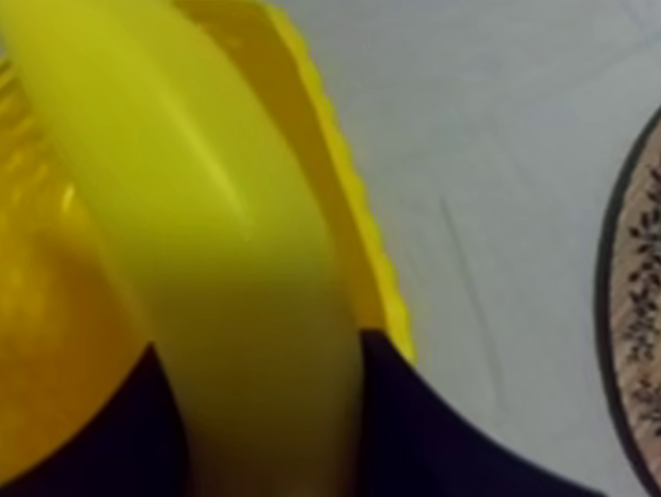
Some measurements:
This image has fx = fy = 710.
Q: how far is the spot at pixel (632, 343) from the spot at pixel (370, 277) in real life
Answer in centimetres. No need to be exact.
A: 18
Q: From where this photo was taken, how far away is the spot at pixel (471, 217) (centimetres)? No need to be exact.
A: 39
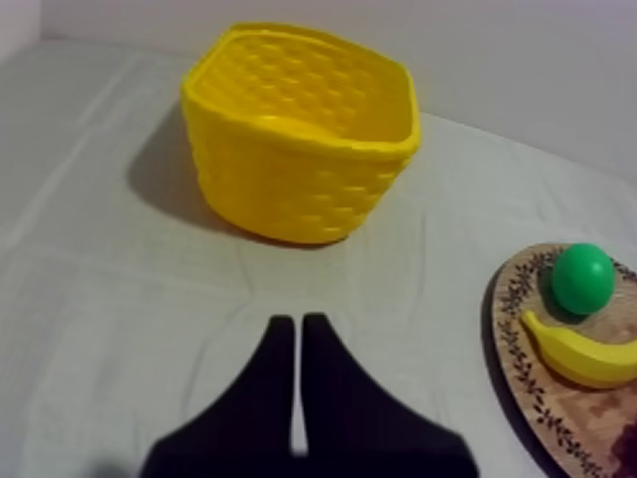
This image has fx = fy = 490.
Q: how far is the spot at pixel (74, 313) from the spot at pixel (406, 256) in real life
Answer in centimetres. No need to be exact.
A: 29
Q: From where this photo was taken, how far away is the spot at pixel (74, 313) (centimetres)? No need to be exact.
A: 31
